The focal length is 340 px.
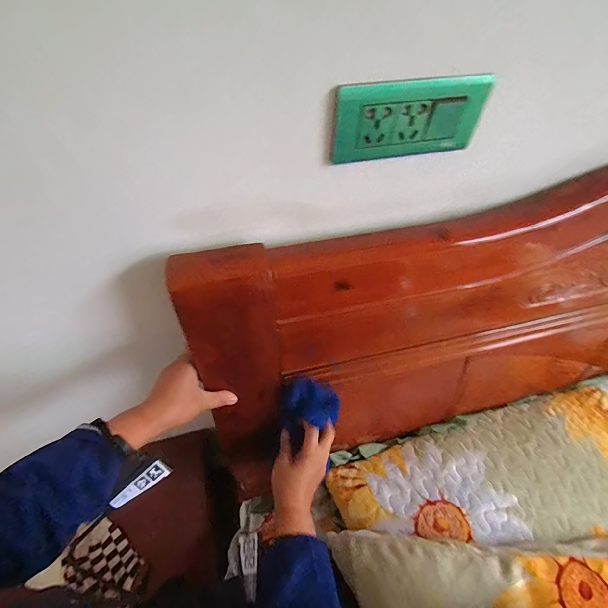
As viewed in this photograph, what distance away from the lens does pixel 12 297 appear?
403 millimetres

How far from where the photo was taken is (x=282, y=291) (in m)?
0.39

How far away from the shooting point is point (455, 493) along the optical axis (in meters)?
0.57

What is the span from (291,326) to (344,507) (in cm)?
39.1

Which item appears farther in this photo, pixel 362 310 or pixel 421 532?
pixel 421 532

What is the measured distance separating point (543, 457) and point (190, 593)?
1.978ft

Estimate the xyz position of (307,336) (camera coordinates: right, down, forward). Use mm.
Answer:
(4, 43, 452)

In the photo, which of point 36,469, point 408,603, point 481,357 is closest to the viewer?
point 36,469

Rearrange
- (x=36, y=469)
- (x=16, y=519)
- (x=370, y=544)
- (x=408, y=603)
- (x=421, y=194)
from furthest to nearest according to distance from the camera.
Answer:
(x=370, y=544) > (x=408, y=603) > (x=421, y=194) > (x=36, y=469) > (x=16, y=519)

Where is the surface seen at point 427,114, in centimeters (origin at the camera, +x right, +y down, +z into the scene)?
(11.9, -18.2, 32.3)

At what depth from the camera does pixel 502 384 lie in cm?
69.7

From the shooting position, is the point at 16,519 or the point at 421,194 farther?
the point at 421,194

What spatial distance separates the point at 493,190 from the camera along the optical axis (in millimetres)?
440

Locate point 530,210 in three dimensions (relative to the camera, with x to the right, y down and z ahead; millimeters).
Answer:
(296, -122, 439)

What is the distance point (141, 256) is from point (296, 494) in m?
0.35

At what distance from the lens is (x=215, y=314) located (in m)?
0.38

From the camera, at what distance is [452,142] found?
1.163ft

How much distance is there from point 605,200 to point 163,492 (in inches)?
36.64

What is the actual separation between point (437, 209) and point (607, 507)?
1.916 ft

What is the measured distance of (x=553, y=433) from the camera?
2.069 ft

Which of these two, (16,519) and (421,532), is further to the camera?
(421,532)

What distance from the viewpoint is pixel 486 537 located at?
0.53m

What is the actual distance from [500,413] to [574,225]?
1.324 ft
